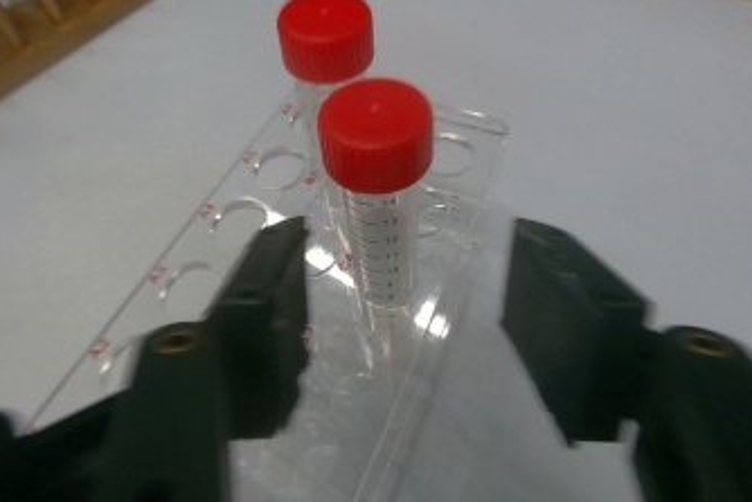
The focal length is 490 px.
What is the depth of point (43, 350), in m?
0.204
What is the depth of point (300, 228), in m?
0.098
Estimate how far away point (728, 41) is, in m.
0.283
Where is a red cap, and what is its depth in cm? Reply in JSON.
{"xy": [325, 19], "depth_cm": 10.3}
